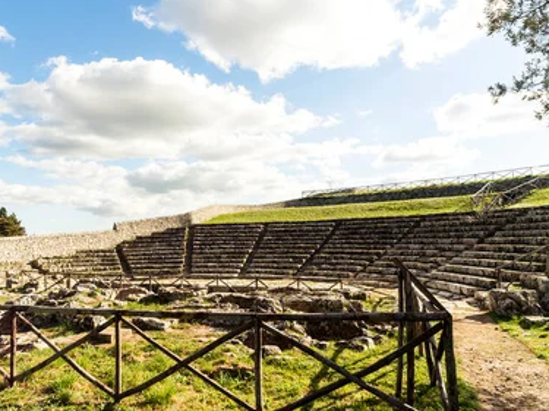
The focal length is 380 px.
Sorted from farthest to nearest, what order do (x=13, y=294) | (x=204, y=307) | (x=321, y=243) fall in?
1. (x=321, y=243)
2. (x=13, y=294)
3. (x=204, y=307)

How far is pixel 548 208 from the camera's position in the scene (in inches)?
779

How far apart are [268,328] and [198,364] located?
110 inches

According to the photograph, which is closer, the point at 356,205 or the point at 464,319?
the point at 464,319

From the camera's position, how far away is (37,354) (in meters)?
7.69

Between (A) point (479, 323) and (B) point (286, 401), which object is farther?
(A) point (479, 323)

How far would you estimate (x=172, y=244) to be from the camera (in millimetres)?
33143

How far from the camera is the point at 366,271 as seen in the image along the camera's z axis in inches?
888

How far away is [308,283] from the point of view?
853 inches

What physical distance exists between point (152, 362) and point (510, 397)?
6196 millimetres

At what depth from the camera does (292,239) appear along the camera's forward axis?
29954 mm

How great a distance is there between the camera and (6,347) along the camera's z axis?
26.9 feet

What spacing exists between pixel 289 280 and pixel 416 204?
17.8m

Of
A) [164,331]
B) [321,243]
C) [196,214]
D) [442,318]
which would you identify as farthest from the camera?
[196,214]

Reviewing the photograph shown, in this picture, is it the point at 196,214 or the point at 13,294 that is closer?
the point at 13,294

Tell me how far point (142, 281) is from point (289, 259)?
998 cm

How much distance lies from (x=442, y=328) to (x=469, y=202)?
30.7 metres

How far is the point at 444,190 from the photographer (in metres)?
40.5

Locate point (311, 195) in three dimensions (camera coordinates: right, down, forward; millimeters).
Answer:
(4623, -1280, 51974)

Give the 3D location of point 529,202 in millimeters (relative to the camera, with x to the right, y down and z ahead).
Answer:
(16190, -133, 26166)

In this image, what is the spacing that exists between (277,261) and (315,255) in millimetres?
2680

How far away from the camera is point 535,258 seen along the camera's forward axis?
1528 cm

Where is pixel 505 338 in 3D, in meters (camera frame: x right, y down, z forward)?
(5.51, 3.23, 9.70)
